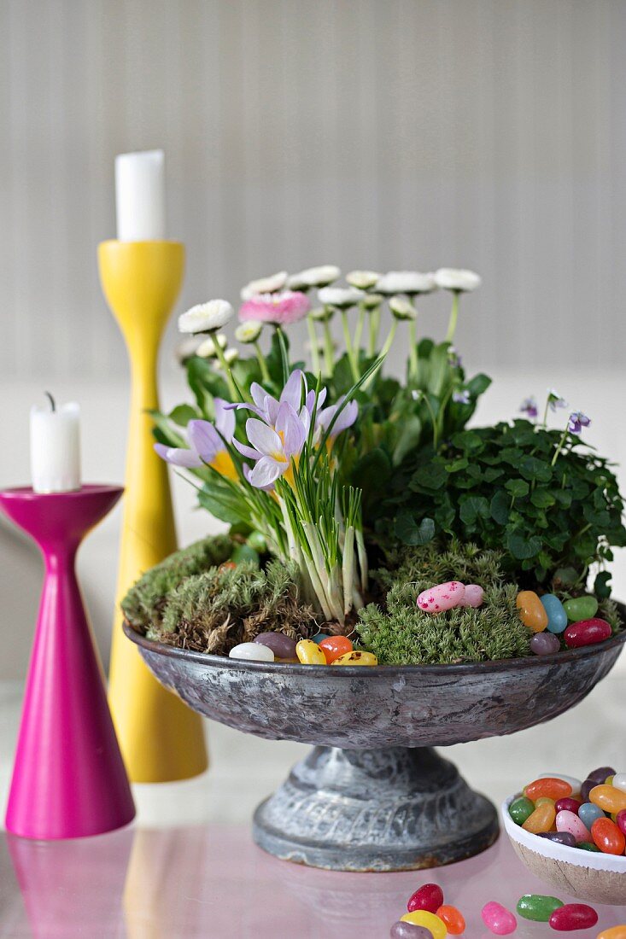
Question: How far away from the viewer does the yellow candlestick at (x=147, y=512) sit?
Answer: around 87.8 centimeters

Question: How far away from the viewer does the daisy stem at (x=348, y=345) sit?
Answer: around 83.5 centimeters

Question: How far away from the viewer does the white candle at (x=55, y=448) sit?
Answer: around 80.4 centimeters

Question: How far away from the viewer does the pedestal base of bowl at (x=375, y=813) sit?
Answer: around 74.6 centimeters

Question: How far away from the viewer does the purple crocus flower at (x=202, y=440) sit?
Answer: around 75.5 centimeters

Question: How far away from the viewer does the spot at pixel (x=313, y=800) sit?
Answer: around 75.8 centimeters

